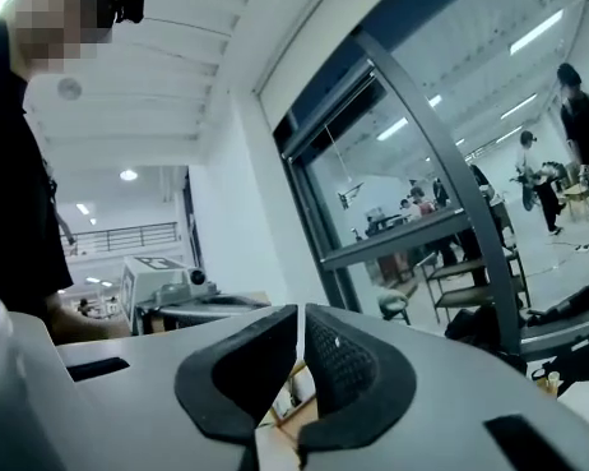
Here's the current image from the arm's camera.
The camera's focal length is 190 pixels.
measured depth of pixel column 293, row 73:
1.02 meters
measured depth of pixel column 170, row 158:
1.92 meters
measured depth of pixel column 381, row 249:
0.88 meters
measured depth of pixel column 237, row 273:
1.72 meters
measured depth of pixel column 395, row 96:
0.65 meters
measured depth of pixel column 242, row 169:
1.30 meters
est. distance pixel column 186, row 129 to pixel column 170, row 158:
0.39 meters
